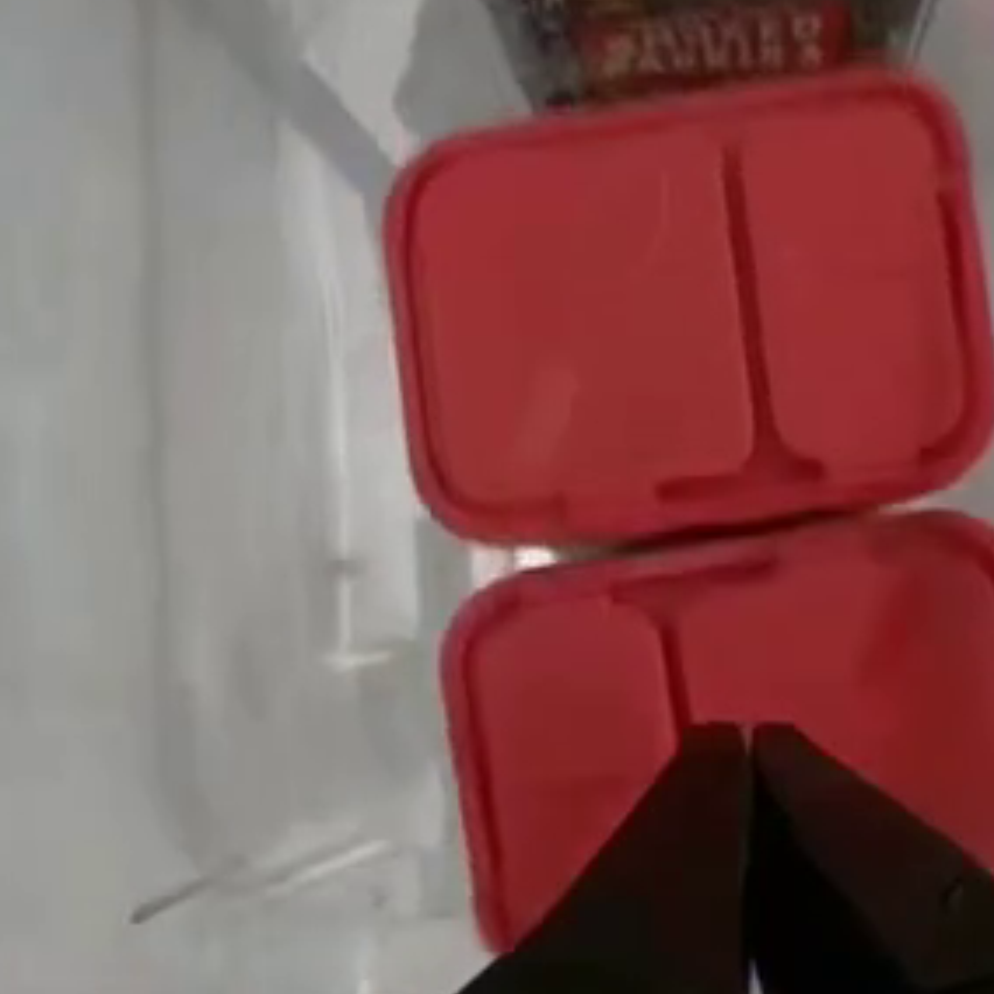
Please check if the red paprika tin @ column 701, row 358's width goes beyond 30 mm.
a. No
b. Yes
b
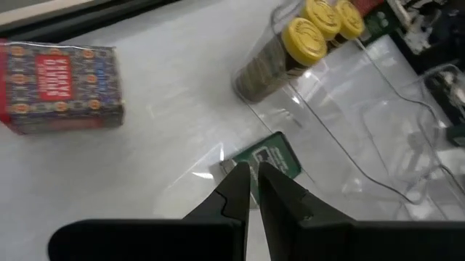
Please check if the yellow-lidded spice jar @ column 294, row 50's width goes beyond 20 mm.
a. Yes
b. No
a
